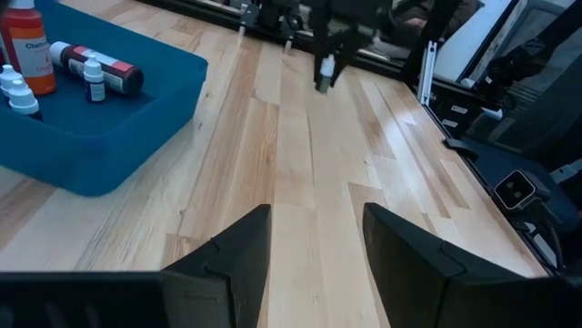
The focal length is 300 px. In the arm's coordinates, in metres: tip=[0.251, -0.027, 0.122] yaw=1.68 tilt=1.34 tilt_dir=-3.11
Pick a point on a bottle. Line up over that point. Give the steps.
Bottle: at (27, 46)
Going straight down, the gripper lands: below the picture
Gap right in the picture ~ -0.249 m
Gap up in the picture ~ 0.203 m
Picture right, in the arm's axes = (cos(yaw), sin(yaw)) = (cos(1.68), sin(1.68)) = (-0.109, 0.994)
Picture up, in the arm's axes = (-sin(yaw), cos(yaw)) = (-0.994, -0.109)
Move = gap right * picture right + gap up * picture up = -0.249 * (-0.109, 0.994) + 0.203 * (-0.994, -0.109) = (-0.175, -0.270) m
New position = tip + move = (0.251, -0.027) + (-0.175, -0.270) = (0.076, -0.297) m
Distance to move = sqrt((-0.175)**2 + (-0.270)**2) = 0.322 m
Lined up before the move (within 0.02 m)? 0.322 >= 0.02, so no
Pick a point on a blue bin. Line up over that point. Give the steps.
Blue bin: at (82, 150)
Going straight down, the gripper lands: below the picture
Gap right in the picture ~ -0.137 m
Gap up in the picture ~ 0.085 m
Picture right, in the arm's axes = (cos(yaw), sin(yaw)) = (cos(1.68), sin(1.68)) = (-0.109, 0.994)
Picture up, in the arm's axes = (-sin(yaw), cos(yaw)) = (-0.994, -0.109)
Move = gap right * picture right + gap up * picture up = -0.137 * (-0.109, 0.994) + 0.085 * (-0.994, -0.109) = (-0.070, -0.145) m
New position = tip + move = (0.251, -0.027) + (-0.070, -0.145) = (0.181, -0.172) m
Distance to move = sqrt((-0.070)**2 + (-0.145)**2) = 0.161 m
Lined up before the move (within 0.02 m)? 0.161 >= 0.02, so no
